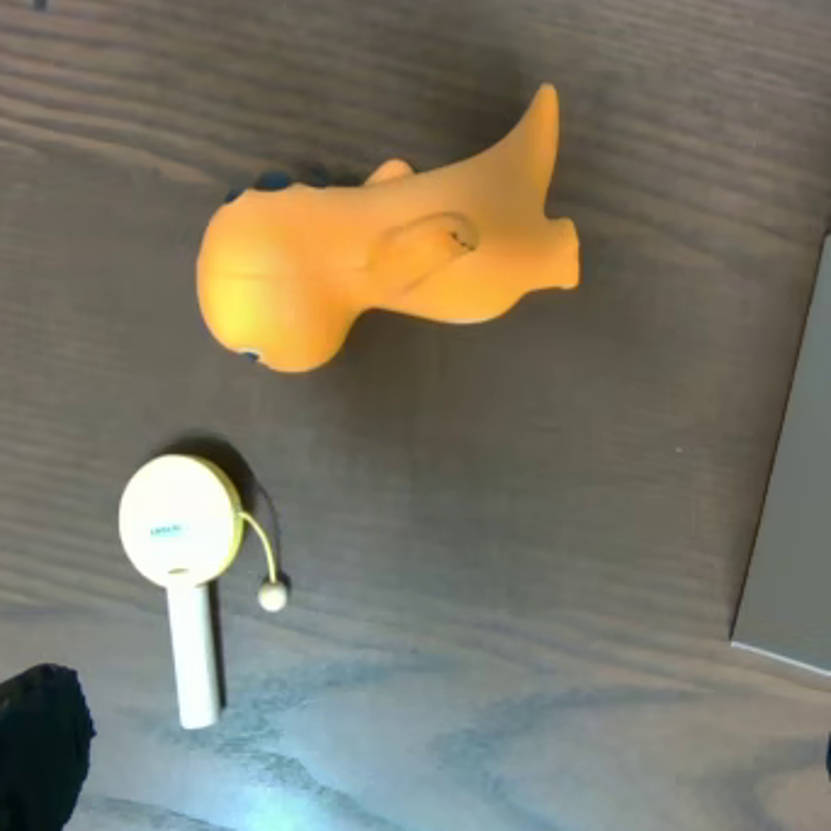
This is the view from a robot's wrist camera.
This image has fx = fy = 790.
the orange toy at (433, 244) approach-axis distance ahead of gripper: 18.8 centimetres
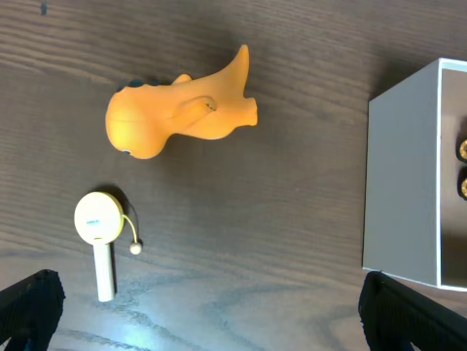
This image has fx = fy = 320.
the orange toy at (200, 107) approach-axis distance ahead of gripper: 18.8 centimetres
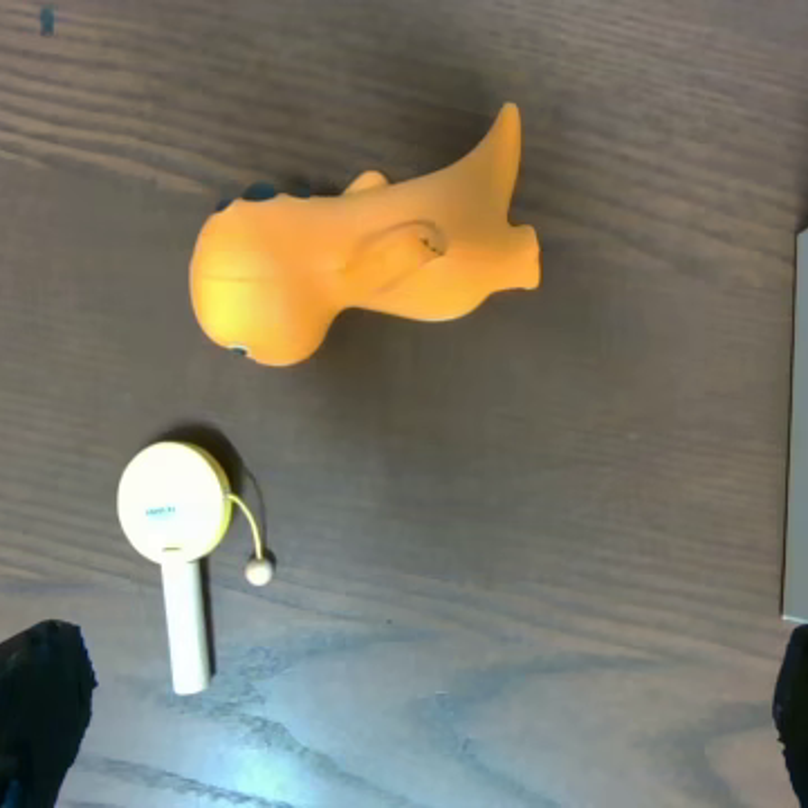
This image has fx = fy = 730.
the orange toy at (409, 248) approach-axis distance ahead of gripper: 18.8 centimetres
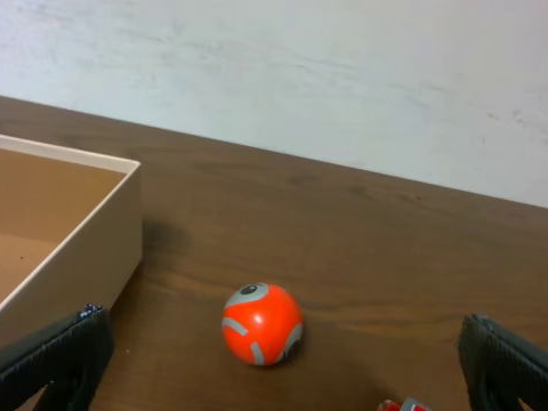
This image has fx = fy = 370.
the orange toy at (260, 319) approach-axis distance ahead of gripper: 12.1 centimetres
